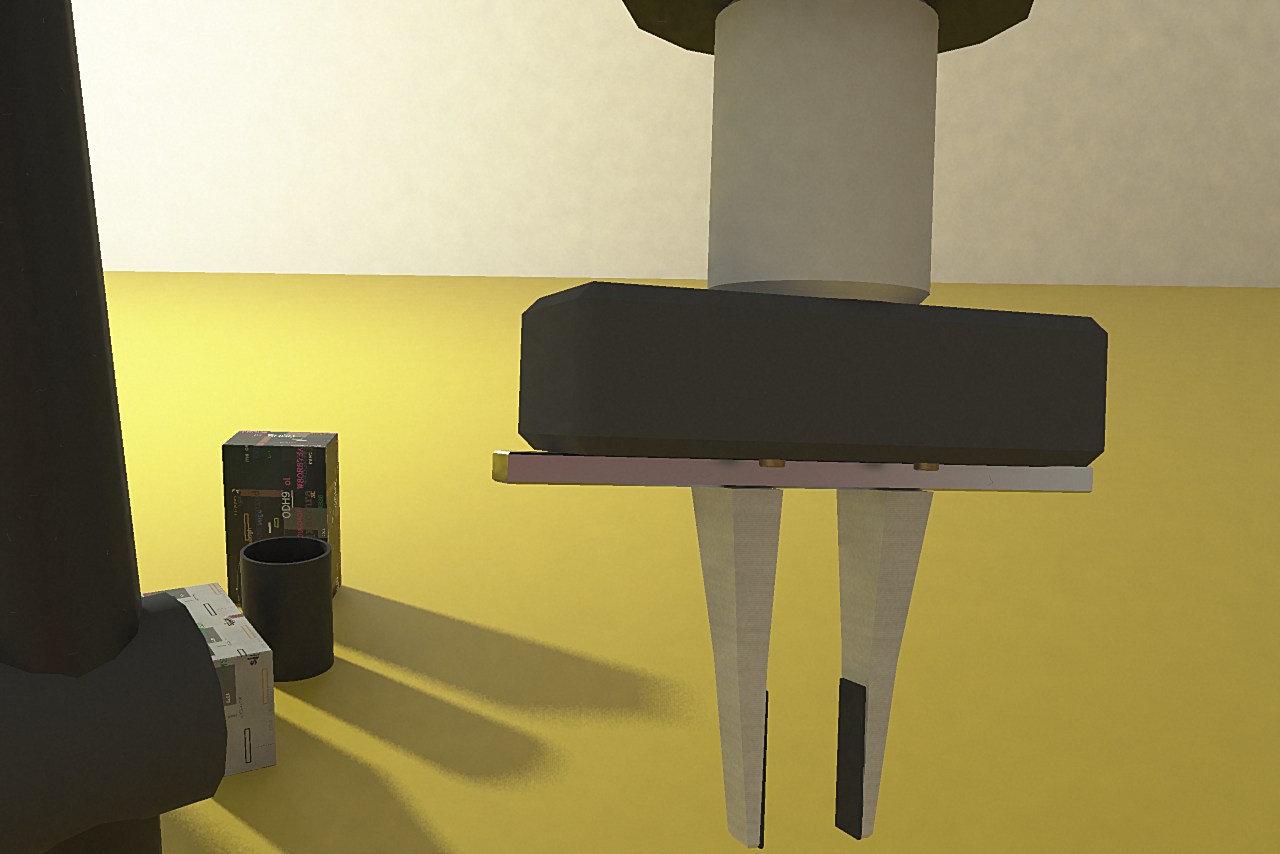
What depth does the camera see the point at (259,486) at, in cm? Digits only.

130

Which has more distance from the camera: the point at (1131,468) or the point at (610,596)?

point at (1131,468)

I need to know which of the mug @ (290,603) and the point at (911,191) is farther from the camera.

mug @ (290,603)

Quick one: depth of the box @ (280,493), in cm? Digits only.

130

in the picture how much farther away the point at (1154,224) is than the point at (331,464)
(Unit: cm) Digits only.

310

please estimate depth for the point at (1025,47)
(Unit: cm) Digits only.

422

